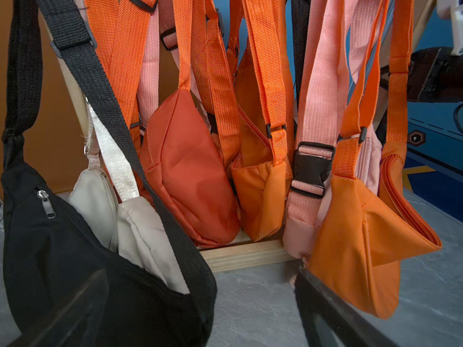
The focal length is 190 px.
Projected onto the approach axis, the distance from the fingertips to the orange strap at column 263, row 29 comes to 6.0 inches.
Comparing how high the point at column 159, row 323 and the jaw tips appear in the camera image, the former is lower.
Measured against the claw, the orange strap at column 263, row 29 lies right.
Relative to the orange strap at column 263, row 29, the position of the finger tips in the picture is lower.
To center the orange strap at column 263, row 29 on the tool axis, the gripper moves 2.2 inches right and 4.6 inches up.
